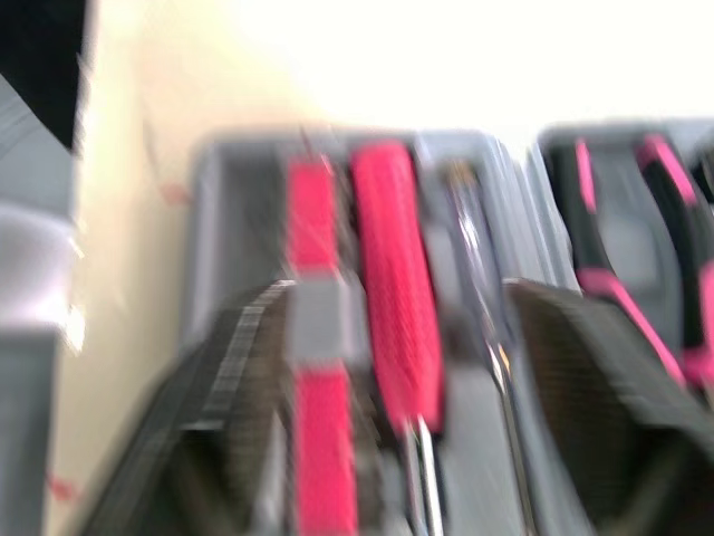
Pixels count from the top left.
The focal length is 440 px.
**Question:** Is the gap between the camera and the surface at [677, 135] smaller than 80 mm?
**Answer:** No

**Question:** Estimate depth: the surface at [107, 155]. Use mm.
**Answer:** Approximately 183 mm

**Question:** Depth comparison between the surface at [444, 415] and the surface at [145, 86]: which is farther?
**Answer:** The surface at [145, 86]

**Question:** What's the depth to the surface at [613, 324], in mm?
**Answer:** Approximately 69 mm

